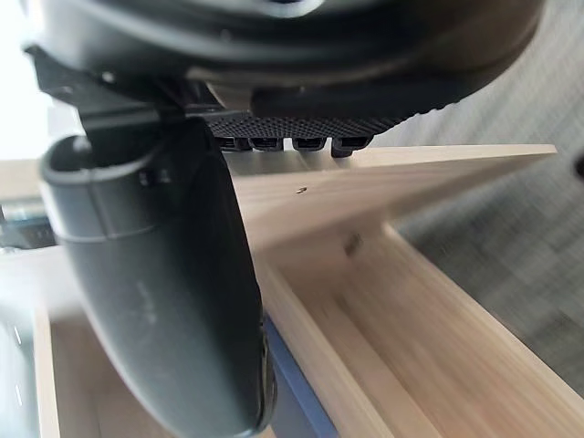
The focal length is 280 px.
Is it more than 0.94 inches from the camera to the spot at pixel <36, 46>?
Yes.
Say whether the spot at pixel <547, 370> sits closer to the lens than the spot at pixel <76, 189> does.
No.
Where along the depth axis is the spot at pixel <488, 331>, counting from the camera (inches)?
24.8
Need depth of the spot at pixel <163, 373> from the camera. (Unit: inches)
2.4
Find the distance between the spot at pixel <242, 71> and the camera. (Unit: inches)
1.8
